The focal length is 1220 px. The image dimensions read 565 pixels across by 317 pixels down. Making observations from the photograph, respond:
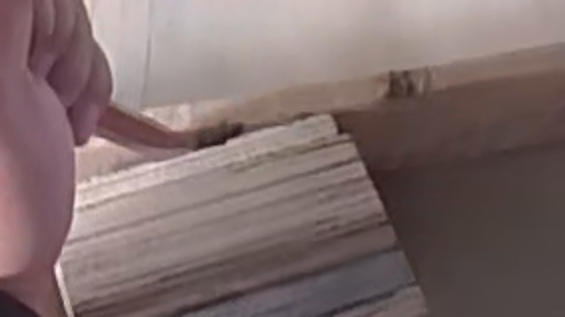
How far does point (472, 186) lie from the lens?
0.53 metres

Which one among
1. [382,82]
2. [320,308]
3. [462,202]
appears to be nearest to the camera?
[320,308]

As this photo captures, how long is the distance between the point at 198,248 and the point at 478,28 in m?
0.20

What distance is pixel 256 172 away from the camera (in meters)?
0.45

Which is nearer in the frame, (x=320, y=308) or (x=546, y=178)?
(x=320, y=308)

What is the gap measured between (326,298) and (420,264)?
0.09 m

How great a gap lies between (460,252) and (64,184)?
237 millimetres

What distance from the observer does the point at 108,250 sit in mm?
426

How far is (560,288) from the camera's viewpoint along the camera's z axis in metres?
0.50

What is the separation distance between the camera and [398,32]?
1.847 ft

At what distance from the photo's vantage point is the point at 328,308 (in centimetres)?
43.0

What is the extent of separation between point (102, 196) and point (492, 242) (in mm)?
173

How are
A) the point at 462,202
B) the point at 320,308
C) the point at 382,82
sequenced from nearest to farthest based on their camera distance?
the point at 320,308
the point at 382,82
the point at 462,202

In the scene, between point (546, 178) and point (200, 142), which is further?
point (546, 178)

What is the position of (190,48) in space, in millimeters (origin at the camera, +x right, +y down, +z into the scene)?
(-42, -51, 559)

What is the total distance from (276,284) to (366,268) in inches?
1.30

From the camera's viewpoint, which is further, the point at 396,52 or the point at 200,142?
the point at 396,52

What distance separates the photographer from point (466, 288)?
50.4 centimetres

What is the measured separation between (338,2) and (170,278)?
0.20 metres

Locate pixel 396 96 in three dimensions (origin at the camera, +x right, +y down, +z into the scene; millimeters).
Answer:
(44, -24, 472)

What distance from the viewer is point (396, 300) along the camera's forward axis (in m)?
0.43

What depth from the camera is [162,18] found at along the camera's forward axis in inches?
22.07

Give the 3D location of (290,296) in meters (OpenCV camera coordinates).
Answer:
(0.003, 0.049, 0.430)
